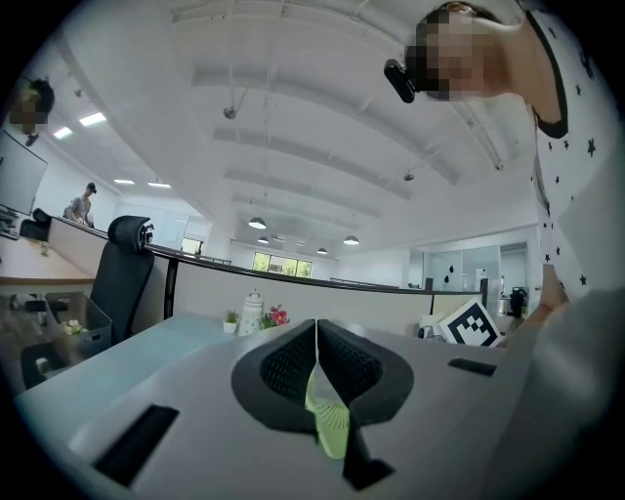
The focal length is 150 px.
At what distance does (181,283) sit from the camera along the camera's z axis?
1.813 feet

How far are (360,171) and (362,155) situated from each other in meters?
0.528

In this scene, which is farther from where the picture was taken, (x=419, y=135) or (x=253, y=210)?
(x=253, y=210)

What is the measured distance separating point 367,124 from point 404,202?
295.6cm

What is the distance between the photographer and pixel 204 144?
7.765 feet

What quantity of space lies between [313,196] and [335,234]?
273.7cm

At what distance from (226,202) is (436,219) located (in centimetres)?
642.2

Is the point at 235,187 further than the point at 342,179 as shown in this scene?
Yes

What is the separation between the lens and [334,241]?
7.160 metres

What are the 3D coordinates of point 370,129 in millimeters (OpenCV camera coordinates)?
(946, -1938, 1924)

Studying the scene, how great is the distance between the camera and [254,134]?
2.573m

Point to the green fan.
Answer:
(329, 429)

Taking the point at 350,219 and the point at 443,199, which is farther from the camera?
the point at 350,219

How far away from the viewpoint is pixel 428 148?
207.9 cm

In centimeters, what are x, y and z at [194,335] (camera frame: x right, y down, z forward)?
(-40.6, 30.3, 38.2)

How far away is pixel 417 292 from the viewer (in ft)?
3.128

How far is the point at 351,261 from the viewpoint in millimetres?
6378

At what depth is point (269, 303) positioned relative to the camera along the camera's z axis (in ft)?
2.196
